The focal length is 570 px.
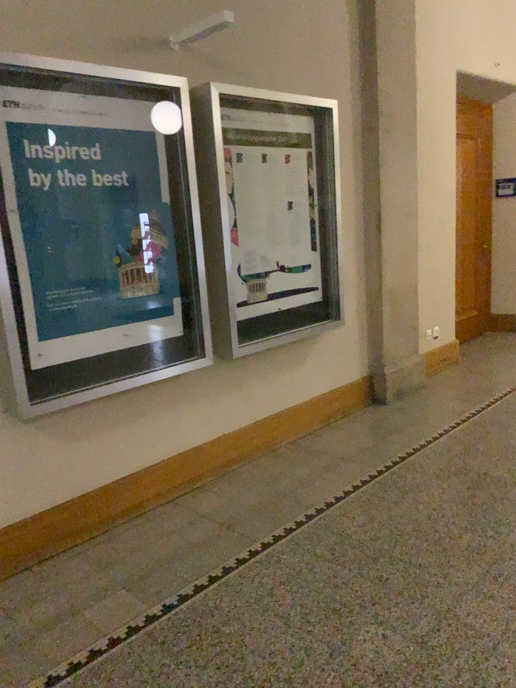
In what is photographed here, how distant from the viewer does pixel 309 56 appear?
12.2ft

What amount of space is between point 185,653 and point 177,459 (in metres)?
1.32

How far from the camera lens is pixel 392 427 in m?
3.97

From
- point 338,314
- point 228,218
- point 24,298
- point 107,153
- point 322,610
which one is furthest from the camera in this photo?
point 338,314

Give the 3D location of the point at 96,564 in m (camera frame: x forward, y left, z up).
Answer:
(2.57, 0.72, -1.03)

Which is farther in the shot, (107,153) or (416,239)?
(416,239)

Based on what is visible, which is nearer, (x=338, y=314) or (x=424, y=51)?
(x=338, y=314)

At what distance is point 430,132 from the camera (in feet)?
16.1

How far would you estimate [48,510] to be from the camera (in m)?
2.69

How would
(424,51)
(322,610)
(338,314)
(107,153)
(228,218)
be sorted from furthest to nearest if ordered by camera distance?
(424,51) → (338,314) → (228,218) → (107,153) → (322,610)

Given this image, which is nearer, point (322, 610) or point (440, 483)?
point (322, 610)

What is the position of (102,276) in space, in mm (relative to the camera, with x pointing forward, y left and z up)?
(2730, 743, 286)

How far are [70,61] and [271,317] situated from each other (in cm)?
178

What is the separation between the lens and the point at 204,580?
94.3 inches

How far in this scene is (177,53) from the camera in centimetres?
297

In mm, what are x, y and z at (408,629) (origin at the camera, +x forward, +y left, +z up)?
(2039, -544, -1049)

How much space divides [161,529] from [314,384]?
1.65m

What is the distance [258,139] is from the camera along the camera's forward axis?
3381 millimetres

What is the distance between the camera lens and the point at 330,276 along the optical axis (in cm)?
396

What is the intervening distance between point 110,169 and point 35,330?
2.78 feet

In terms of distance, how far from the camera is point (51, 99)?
2475mm

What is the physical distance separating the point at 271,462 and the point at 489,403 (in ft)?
5.91

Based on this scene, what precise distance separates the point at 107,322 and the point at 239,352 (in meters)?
0.86
